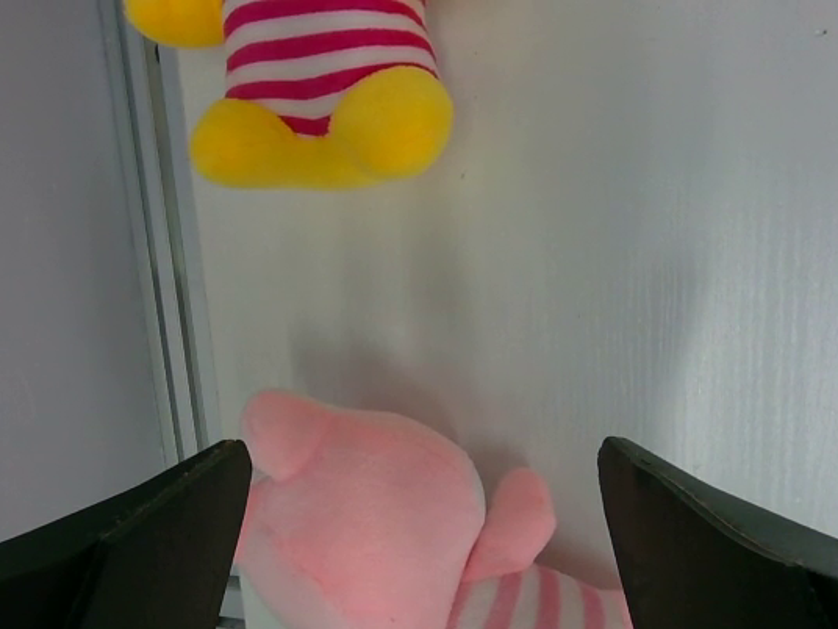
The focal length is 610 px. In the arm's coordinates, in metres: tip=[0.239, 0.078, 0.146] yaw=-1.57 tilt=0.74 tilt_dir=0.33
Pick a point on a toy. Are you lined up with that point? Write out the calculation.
Toy: pixel (372, 548)
Spot straight below the gripper: (509, 369)
Gap right in the image ≈ -0.035 m
Gap up in the image ≈ -0.054 m
Image right, in the arm's axes = (cos(yaw), sin(yaw)) = (cos(-1.57), sin(-1.57)) = (0.001, -1.000)
Image up, in the arm's axes = (-sin(yaw), cos(yaw)) = (1.000, 0.001)
Move = gap right · image right + gap up · image up = -0.035 · (0.001, -1.000) + (-0.054) · (1.000, 0.001) = (-0.054, 0.035) m
Target = tip + move = (0.239, 0.078) + (-0.054, 0.035) = (0.185, 0.113) m
Length of the move = √((-0.054)² + 0.035²) = 0.064 m
Lined up (within 0.02 m)? 0.064 ≥ 0.02, so no
